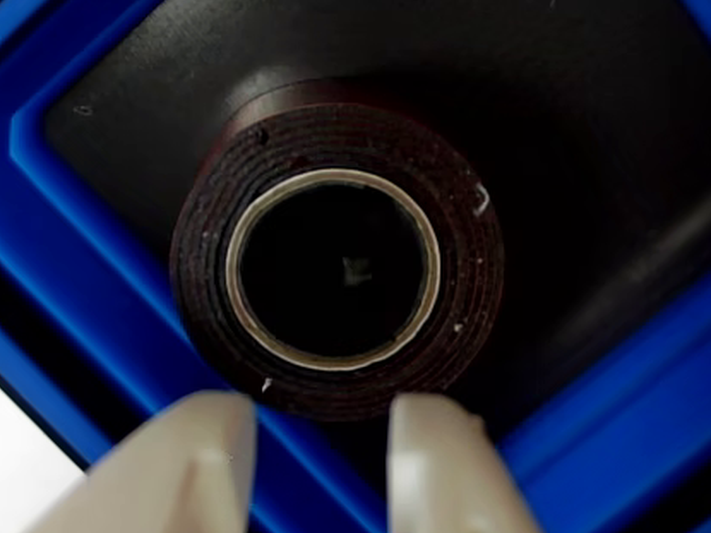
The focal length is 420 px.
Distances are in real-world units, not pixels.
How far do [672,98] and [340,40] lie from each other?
12.7 centimetres

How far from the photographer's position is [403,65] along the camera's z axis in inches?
6.66

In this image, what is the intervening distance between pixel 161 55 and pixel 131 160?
0.133 feet

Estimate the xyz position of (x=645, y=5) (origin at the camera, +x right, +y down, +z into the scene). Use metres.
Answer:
(0.103, -0.093, 0.171)

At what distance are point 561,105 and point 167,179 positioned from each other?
0.510 ft

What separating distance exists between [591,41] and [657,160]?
52mm

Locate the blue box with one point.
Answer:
(5, 192)

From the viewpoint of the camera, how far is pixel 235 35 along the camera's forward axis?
163 mm

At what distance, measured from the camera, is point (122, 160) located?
16.6 cm

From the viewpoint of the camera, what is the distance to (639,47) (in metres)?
0.173

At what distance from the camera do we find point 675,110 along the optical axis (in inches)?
6.99

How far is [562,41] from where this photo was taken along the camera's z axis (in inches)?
6.75

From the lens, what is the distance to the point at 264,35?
164 mm

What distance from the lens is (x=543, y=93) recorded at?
0.572 feet

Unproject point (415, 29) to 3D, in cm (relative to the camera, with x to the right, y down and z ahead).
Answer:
(2.1, -8.6, 16.7)

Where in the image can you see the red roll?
[472,281]
